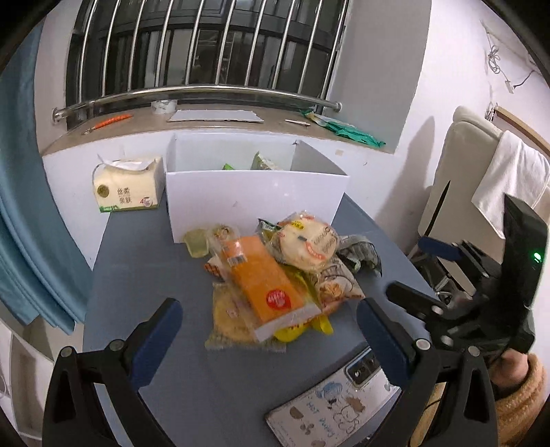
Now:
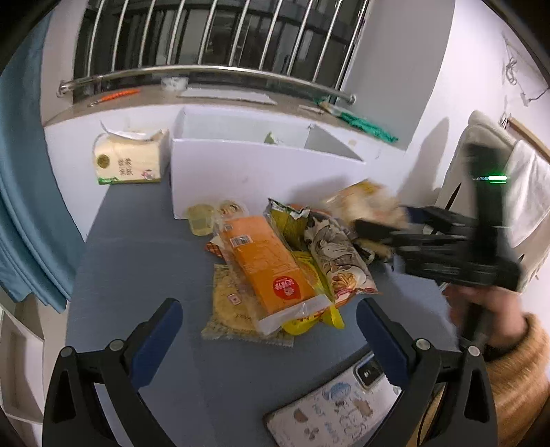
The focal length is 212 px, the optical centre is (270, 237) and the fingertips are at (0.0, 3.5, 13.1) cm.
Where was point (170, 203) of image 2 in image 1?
[169, 228]
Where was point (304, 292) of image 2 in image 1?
[294, 302]
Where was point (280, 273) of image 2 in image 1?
[272, 287]
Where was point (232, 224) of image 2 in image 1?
[228, 245]
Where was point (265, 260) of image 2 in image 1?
[258, 276]
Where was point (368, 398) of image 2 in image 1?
[360, 395]
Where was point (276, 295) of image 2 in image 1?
[269, 306]
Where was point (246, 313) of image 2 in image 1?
[243, 324]
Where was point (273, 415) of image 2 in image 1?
[271, 413]
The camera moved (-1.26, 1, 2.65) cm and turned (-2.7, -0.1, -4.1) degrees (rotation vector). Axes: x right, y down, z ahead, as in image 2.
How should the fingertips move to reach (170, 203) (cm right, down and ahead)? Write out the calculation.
Same point in image 1: (169, 228)
Lens distortion: small
With the camera's turn undone = (169, 228) rotated by (2.7, 0.1, 4.1) degrees = (170, 211)
Disparity in y = 211 - 203 = 8 px, too small to triangulate
Estimated depth: about 29.9 cm
Right of the camera: about -15.5 cm
Down from the camera: about -5.4 cm
Offset = (right, down, depth) - fingertips = (-15.5, -5.4, 29.9) - (0.0, 3.5, 13.1) = (-15.5, -8.9, 16.8) cm
Is that point where the fingertips would close? no
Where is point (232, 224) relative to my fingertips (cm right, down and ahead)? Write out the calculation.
Same point in image 1: (228, 245)
Lens distortion: small
With the camera's turn undone = (228, 245) rotated by (2.7, 0.1, 4.1) degrees = (228, 232)
Disparity in y = 232 - 224 = 8 px, too small to triangulate
Estimated depth: about 25.1 cm
Right of the camera = (x - centre x) * depth / focal length = (232 - 270) * 25.1 / 212 = -4.5 cm
Down from the camera = (y - centre y) * depth / focal length = (224 - 237) * 25.1 / 212 = -1.5 cm
Offset = (right, down, depth) - fingertips = (-4.5, -1.5, 25.1) - (0.0, 3.5, 13.1) = (-4.5, -5.0, 12.0) cm
Is that point where the fingertips would close? no
